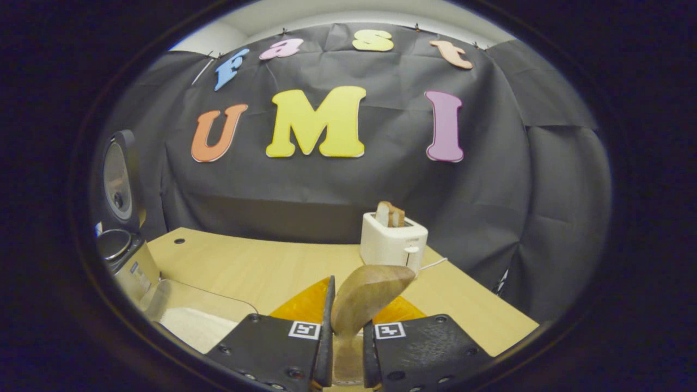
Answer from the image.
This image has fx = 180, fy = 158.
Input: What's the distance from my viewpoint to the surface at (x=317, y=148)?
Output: 22.4 inches.
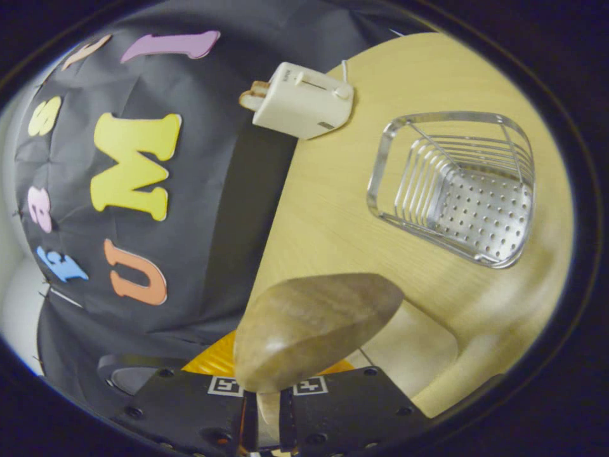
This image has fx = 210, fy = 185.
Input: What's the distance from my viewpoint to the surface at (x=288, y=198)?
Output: 23.2 inches.
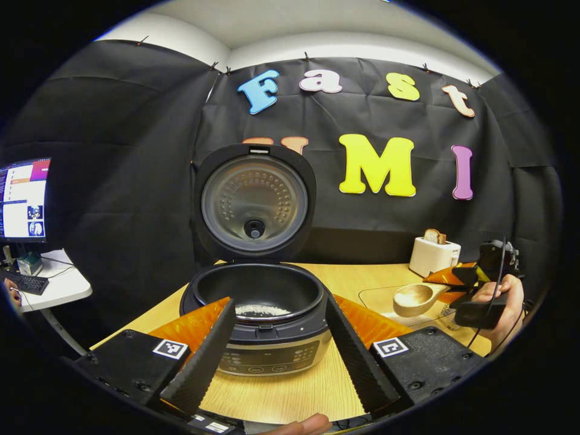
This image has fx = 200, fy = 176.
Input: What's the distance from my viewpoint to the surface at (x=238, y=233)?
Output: 13.7 inches.
